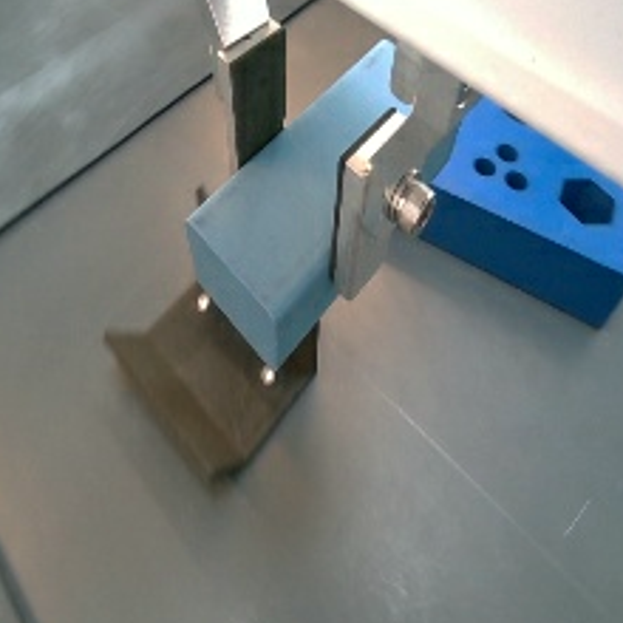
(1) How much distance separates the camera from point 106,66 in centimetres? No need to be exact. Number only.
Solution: 45
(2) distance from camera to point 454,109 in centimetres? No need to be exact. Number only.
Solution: 10
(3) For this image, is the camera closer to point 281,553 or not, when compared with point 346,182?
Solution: nope
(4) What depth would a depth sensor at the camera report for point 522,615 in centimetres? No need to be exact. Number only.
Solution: 28
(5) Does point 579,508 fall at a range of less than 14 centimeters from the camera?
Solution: nope
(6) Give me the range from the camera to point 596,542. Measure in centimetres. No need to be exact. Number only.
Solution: 30
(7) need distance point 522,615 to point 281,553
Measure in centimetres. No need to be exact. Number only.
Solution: 15
